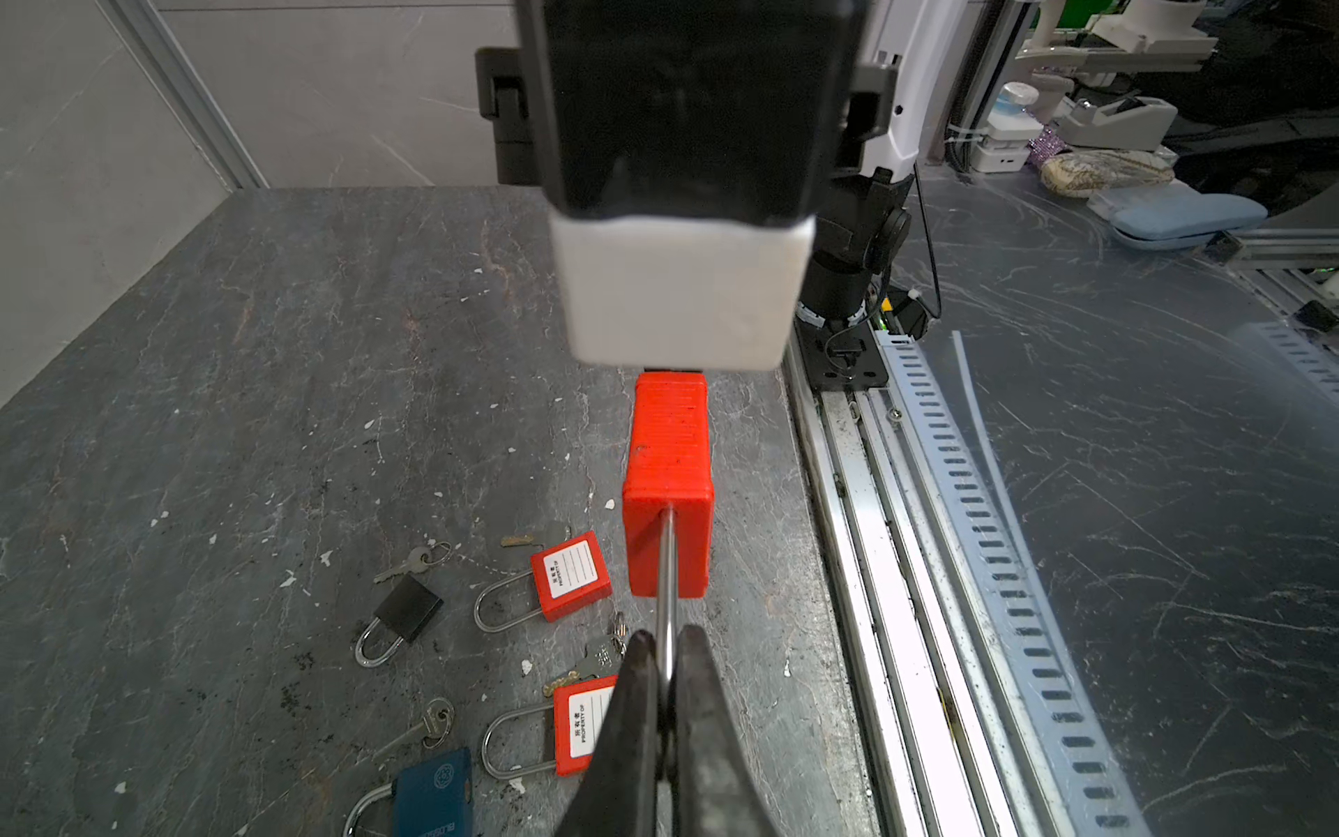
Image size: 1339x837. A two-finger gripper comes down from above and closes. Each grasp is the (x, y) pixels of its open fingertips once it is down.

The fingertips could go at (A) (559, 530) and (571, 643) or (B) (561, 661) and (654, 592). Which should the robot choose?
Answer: A

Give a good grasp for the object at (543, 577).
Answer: [[527, 610], [618, 551]]

